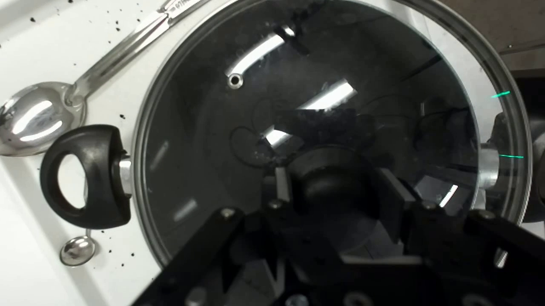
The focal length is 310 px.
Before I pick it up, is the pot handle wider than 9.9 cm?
no
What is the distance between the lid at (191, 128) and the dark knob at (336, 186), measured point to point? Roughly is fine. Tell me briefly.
About 12 cm apart.
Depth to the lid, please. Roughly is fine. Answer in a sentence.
It's 22 cm away.
